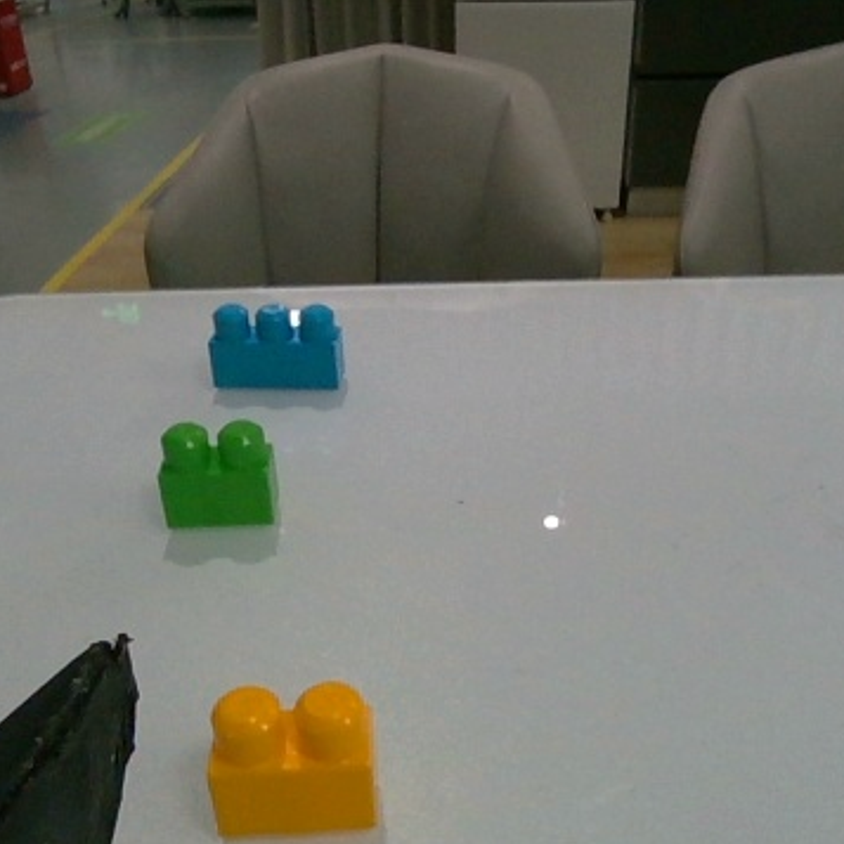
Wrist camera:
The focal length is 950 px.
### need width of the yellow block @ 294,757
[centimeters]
6

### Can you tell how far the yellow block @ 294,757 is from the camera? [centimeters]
36

